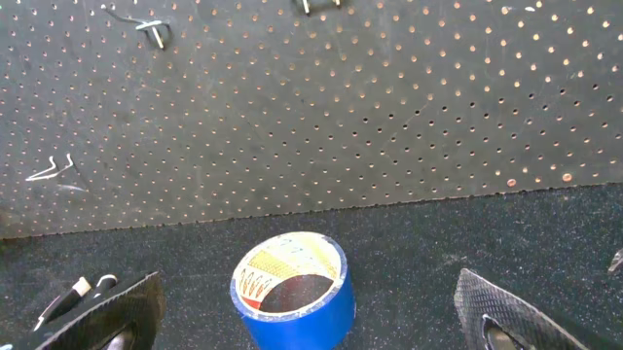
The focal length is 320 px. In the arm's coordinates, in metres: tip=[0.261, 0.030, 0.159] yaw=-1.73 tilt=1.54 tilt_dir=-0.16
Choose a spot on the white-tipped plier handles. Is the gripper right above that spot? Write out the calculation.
White-tipped plier handles: pixel (72, 290)
Spot straight below the gripper: below the image
Error right in the image ≈ -0.303 m
Error up in the image ≈ 0.166 m
Image right, in the arm's axes = (cos(yaw), sin(yaw)) = (cos(-1.73), sin(-1.73)) = (-0.159, -0.987)
Image up, in the arm's axes = (-sin(yaw), cos(yaw)) = (0.987, -0.159)
Move = error right · image right + error up · image up = -0.303 · (-0.159, -0.987) + 0.166 · (0.987, -0.159) = (0.212, 0.273) m
Goal = tip + move = (0.261, 0.030) + (0.212, 0.273) = (0.473, 0.303) m
Length of the move = √(0.212² + 0.273²) = 0.346 m
Lined up (within 0.02 m)? 0.346 ≥ 0.02, so no
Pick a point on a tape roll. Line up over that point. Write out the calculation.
Tape roll: pixel (291, 291)
Spot straight below the gripper: below the image
Error right in the image ≈ -0.049 m
Error up in the image ≈ 0.125 m
Image right, in the arm's axes = (cos(yaw), sin(yaw)) = (cos(-1.73), sin(-1.73)) = (-0.159, -0.987)
Image up, in the arm's axes = (-sin(yaw), cos(yaw)) = (0.987, -0.159)
Move = error right · image right + error up · image up = -0.049 · (-0.159, -0.987) + 0.125 · (0.987, -0.159) = (0.131, 0.028) m
Goal = tip + move = (0.261, 0.030) + (0.131, 0.028) = (0.392, 0.058) m
Length of the move = √(0.131² + 0.028²) = 0.134 m
Already lined up (within 0.02 m)? 0.134 ≥ 0.02, so no
